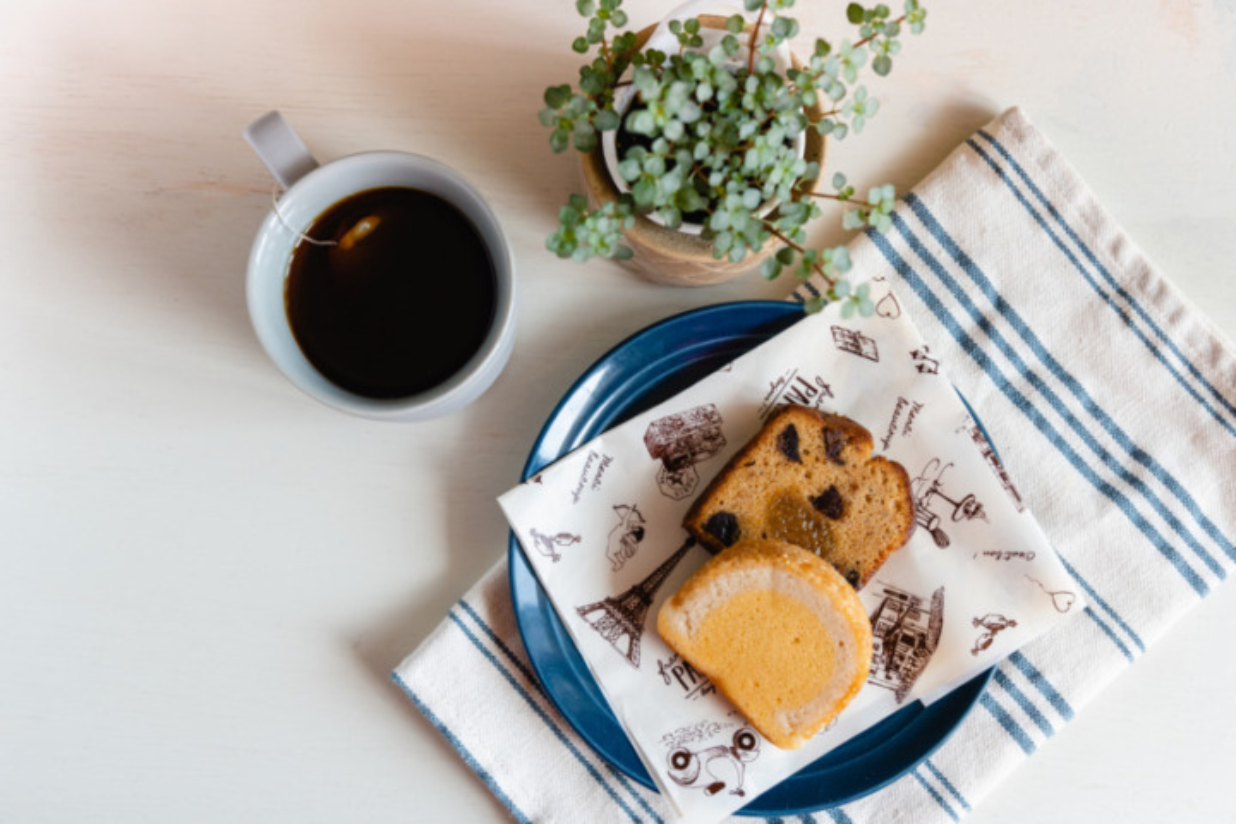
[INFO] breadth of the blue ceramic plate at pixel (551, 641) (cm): 17
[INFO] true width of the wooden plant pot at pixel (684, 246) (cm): 8
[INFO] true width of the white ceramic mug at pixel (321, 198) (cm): 8
